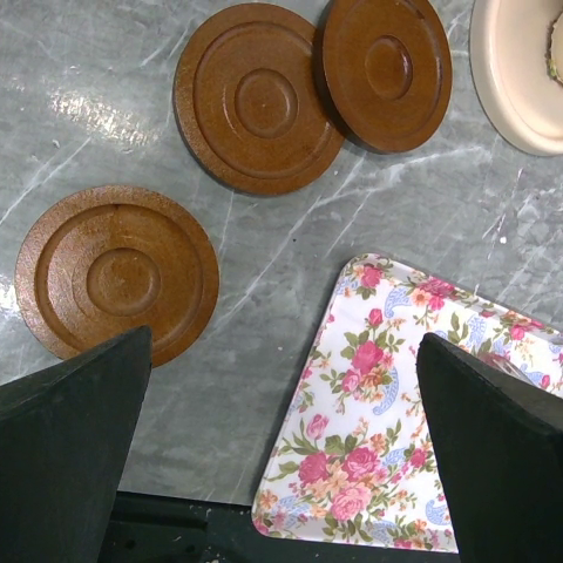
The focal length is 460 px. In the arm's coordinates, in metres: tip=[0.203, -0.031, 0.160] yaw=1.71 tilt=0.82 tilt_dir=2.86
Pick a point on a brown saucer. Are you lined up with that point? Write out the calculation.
Brown saucer: at (116, 272)
Spot straight below the gripper: (196, 279)
Offset right in the image ≈ -0.046 m
Offset up in the image ≈ 0.005 m
Image right, in the arm's axes = (cos(yaw), sin(yaw)) = (cos(1.71), sin(1.71)) = (-0.139, 0.990)
Image up, in the arm's axes = (-sin(yaw), cos(yaw)) = (-0.990, -0.139)
Move = offset right × image right + offset up × image up = -0.046 × (-0.139, 0.990) + 0.005 × (-0.990, -0.139) = (0.001, -0.046) m
New position = tip + move = (0.203, -0.031) + (0.001, -0.046) = (0.204, -0.077) m
Length of the move = √(0.001² + (-0.046)²) = 0.046 m
Lined up (within 0.02 m)? 0.046 ≥ 0.02, so no
